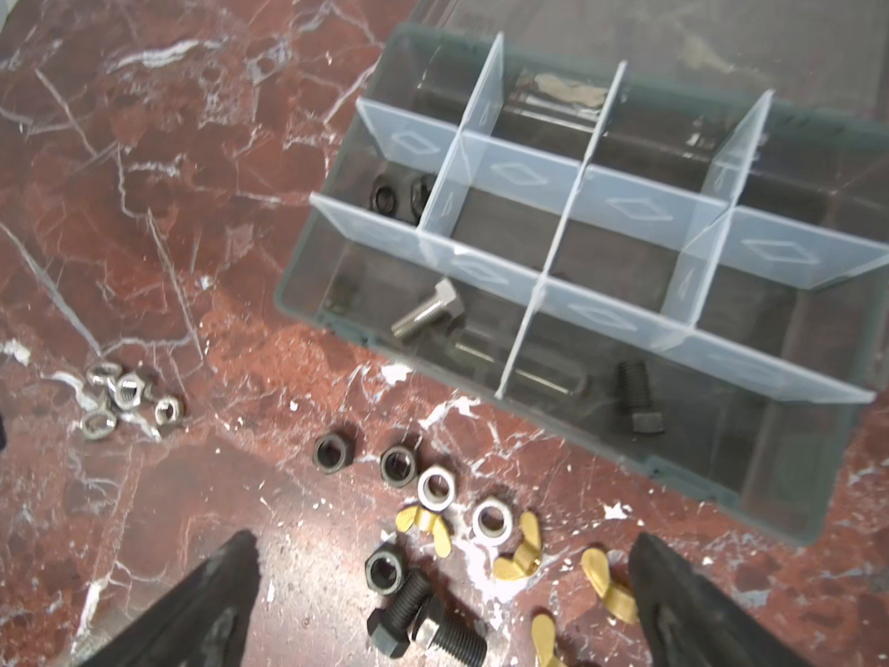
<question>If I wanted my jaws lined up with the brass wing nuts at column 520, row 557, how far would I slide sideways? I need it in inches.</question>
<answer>1.9 in to the right.</answer>
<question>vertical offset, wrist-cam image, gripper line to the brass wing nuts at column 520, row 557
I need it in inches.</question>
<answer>4.5 in down.</answer>
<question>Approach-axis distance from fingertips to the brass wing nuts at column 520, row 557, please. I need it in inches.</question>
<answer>Approximately 3.0 in.</answer>
